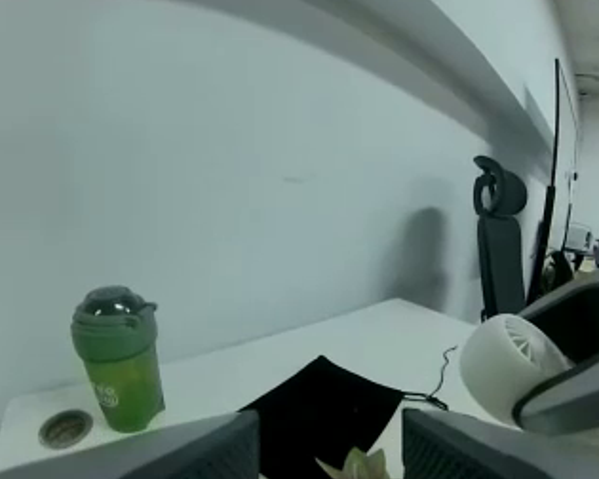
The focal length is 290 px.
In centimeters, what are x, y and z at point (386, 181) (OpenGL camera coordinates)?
(23.4, 16.1, -75.1)

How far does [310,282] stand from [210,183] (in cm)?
30.7

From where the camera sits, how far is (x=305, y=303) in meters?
0.642

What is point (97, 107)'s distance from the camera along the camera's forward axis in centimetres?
36.6

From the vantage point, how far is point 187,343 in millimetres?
489

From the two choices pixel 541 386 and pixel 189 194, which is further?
pixel 189 194

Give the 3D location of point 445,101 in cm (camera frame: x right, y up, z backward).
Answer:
(49.3, 49.1, -88.1)

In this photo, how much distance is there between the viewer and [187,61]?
42.8cm

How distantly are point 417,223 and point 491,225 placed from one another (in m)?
0.264

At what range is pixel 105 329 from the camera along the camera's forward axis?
0.244 metres

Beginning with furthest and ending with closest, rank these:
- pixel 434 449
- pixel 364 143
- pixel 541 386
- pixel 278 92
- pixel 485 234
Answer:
pixel 364 143 > pixel 485 234 > pixel 278 92 > pixel 541 386 > pixel 434 449

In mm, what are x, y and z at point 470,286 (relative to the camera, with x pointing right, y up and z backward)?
(844, -219, -1256)

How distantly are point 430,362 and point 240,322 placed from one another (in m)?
0.362

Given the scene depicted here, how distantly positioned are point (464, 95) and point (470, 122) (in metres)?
0.114

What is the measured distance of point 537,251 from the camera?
98.4 centimetres

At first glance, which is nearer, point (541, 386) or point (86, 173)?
point (541, 386)

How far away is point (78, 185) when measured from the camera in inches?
14.49

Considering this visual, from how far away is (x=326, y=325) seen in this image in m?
0.563

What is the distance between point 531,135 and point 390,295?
55.48 inches

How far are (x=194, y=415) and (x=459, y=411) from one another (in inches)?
13.11

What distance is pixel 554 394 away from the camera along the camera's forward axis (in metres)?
0.097

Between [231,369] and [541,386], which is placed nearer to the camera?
[541,386]

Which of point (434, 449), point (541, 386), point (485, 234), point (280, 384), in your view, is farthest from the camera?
point (485, 234)
